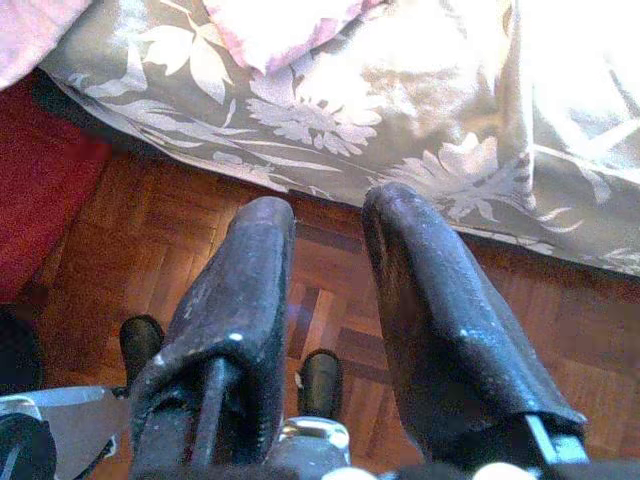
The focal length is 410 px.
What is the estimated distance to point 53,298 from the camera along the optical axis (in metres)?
0.720

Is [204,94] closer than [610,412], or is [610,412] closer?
[204,94]

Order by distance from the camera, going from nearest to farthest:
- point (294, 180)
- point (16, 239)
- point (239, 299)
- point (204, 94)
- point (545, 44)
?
point (239, 299) < point (545, 44) < point (204, 94) < point (294, 180) < point (16, 239)

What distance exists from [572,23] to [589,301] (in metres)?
0.608

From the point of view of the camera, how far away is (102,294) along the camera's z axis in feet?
2.358

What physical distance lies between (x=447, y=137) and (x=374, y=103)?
0.209 ft

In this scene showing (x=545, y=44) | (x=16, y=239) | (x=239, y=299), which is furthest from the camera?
(x=16, y=239)

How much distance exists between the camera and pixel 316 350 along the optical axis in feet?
2.324

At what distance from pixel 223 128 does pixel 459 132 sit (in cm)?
21.2

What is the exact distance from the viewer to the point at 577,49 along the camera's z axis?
27.6 centimetres

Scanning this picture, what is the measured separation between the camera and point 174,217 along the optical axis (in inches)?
28.33

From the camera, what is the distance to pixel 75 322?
718 millimetres

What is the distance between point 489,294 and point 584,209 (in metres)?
0.364

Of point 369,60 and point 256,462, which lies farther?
point 369,60

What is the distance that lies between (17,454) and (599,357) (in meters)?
0.851

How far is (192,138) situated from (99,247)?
42.0 centimetres

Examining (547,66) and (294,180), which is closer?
(547,66)

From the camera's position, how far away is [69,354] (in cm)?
71.6

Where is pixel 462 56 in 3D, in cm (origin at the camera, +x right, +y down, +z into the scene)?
(10.3, -12.5, 27.5)

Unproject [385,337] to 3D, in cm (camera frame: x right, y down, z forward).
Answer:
(1.5, 2.1, 8.3)

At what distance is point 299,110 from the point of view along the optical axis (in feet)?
1.048

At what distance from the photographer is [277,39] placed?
0.857ft

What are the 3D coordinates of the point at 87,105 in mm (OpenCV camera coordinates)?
(-240, -138, 418)
